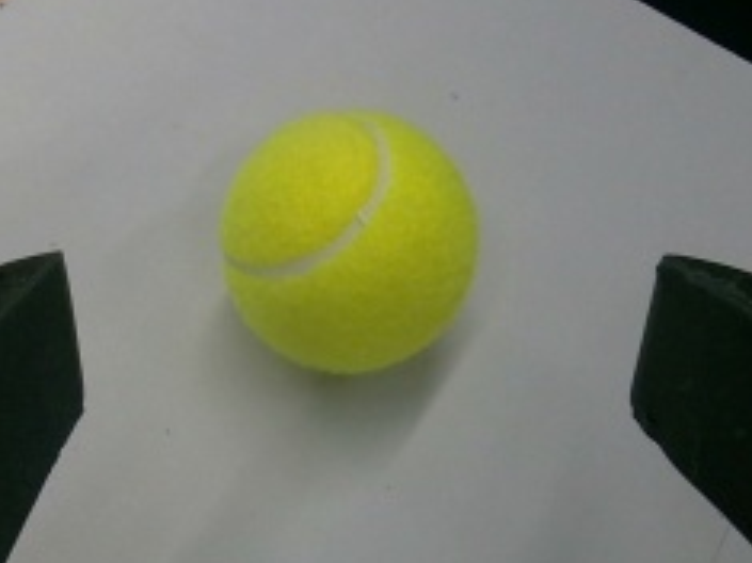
> To pick up the tennis ball at x=350, y=228, how wide is it across?
The tennis ball at x=350, y=228: about 0.060 m.
